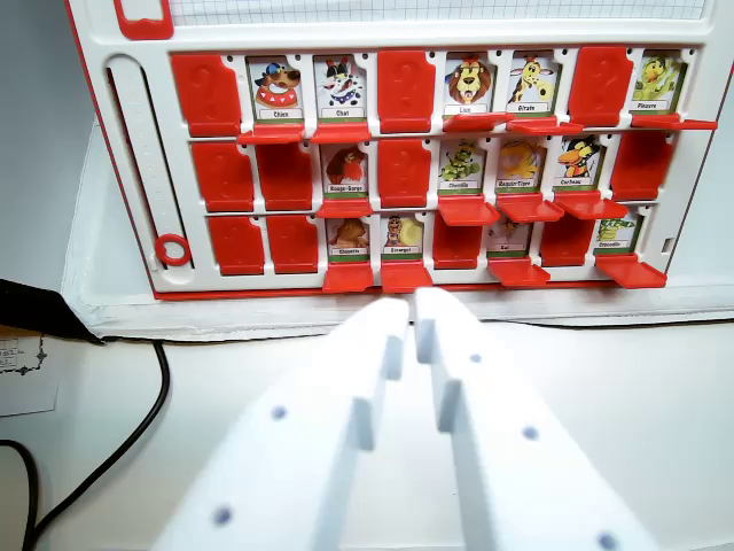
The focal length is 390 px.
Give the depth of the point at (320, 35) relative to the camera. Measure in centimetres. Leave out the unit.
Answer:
18.5
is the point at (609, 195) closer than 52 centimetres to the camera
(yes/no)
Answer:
Yes.
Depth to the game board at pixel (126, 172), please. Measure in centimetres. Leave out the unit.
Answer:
21.0
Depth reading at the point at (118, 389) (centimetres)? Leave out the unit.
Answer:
24.8
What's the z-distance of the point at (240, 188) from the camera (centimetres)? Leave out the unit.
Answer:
21.7
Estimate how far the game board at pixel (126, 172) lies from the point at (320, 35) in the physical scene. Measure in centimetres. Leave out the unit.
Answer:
12.3
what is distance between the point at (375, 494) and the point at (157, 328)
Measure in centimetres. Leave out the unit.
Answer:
16.5
